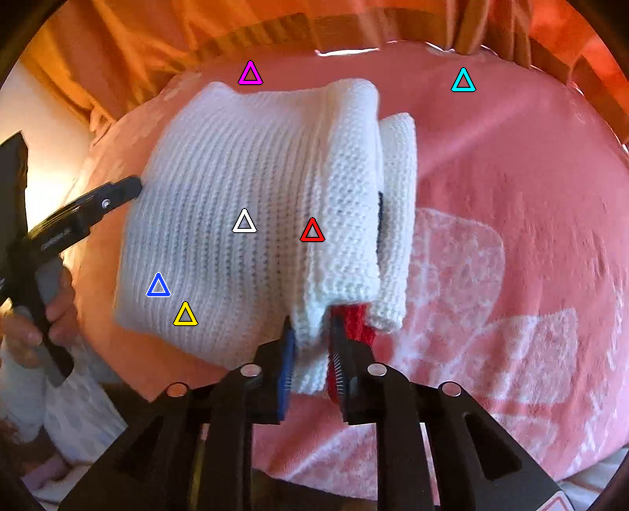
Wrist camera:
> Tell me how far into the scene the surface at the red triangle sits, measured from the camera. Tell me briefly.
111 mm.
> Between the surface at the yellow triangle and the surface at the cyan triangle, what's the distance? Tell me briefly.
Looks like 397 mm.
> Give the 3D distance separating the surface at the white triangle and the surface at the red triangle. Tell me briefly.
Best guess: 43 mm.
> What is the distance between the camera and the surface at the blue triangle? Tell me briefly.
140 mm or so.
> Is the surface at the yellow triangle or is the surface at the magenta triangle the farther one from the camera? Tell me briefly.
The surface at the magenta triangle lies farther out.
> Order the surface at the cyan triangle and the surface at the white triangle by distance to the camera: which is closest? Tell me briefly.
Should be the surface at the white triangle.
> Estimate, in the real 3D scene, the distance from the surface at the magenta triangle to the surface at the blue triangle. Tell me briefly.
Approximately 404 mm.
